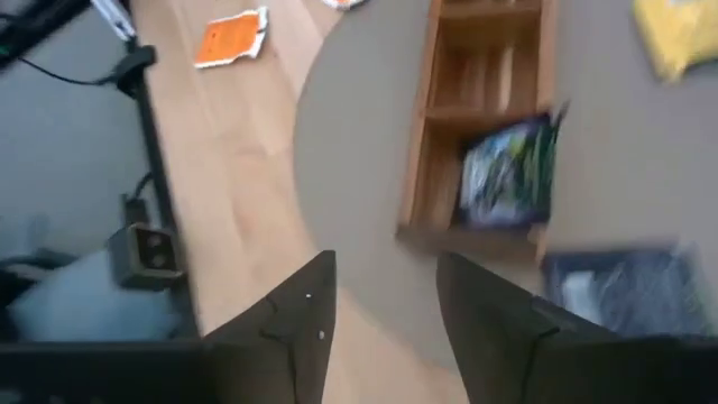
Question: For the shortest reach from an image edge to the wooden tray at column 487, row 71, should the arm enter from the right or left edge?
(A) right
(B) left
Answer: (A) right

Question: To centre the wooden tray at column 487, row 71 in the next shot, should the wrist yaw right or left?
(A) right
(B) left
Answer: (A) right

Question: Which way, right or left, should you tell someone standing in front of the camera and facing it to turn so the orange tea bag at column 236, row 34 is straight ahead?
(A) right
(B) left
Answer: (A) right

